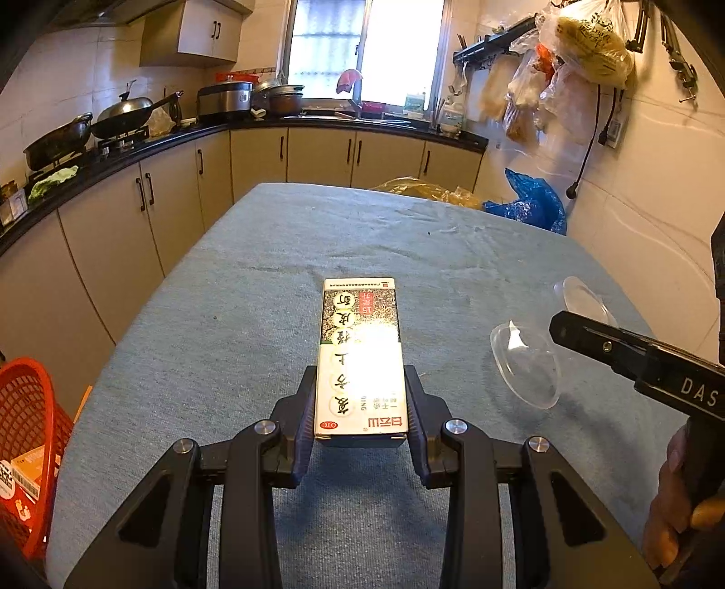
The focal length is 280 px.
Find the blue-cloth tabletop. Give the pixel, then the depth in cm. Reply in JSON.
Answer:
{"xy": [254, 308], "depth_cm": 21.6}

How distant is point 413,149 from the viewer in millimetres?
1303

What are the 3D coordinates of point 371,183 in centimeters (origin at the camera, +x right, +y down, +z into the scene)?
(5.8, -64.4, 143.5)

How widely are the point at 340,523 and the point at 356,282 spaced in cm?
12.4

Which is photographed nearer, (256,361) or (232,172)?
(256,361)

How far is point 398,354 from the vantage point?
11.2 cm

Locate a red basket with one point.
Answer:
[27,435]

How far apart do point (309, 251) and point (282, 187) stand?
0.226 meters

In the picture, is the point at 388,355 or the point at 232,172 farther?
the point at 232,172

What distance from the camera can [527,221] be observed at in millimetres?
663

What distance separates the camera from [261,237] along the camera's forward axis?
0.307m

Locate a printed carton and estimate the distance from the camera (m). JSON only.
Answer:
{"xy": [360, 358], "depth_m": 0.111}

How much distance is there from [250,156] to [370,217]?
52.66 inches

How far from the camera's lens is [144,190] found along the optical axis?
2.352ft

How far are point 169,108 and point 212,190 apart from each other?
0.663 m

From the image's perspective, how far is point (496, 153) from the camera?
112.6cm

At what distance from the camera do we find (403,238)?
0.346m

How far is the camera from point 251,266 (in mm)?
259

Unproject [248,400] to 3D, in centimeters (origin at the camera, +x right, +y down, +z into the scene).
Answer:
(-6.9, 6.1, 15.3)

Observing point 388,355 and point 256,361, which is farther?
point 256,361
